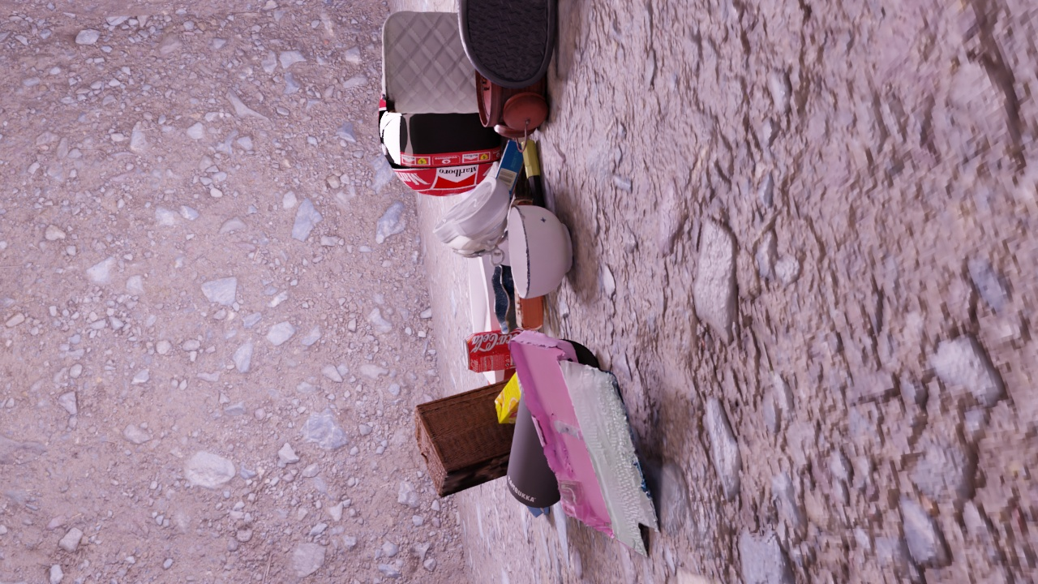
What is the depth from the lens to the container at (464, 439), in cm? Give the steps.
Edges: (420, 451), (513, 425)
Physical size across the line of sight: about 14.8 cm
Size in pixels = sqrt((513 - 420)^2 + (451 - 425)^2) = 97 px
Focal length: about 740 px
Depth = focal length * physical size / size in pixels = 740 * 14.8 / 97 = 112.9 cm
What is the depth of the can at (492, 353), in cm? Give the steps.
Edges: (468, 368), (519, 331)
Physical size across the line of sight: about 10.1 cm
Size in pixels = sqrt((519 - 468)^2 + (368 - 331)^2) = 63 px
Depth = focal length * physical size / size in pixels = 740 * 10.1 / 63 = 118.6 cm
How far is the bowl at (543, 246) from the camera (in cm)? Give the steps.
Edges: (533, 205), (533, 298)
Physical size across the line of sight: about 11.3 cm
Size in pixels = 298 - 205 = 93 px
Depth = focal length * physical size / size in pixels = 740 * 11.3 / 93 = 89.9 cm
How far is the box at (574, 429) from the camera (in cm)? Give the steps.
Edges: (555, 338), (625, 546)
Physical size across the line of sight: about 21.9 cm
Size in pixels = sqrt((625 - 555)^2 + (546 - 338)^2) = 219 px
Depth = focal length * physical size / size in pixels = 740 * 21.9 / 219 = 74.0 cm
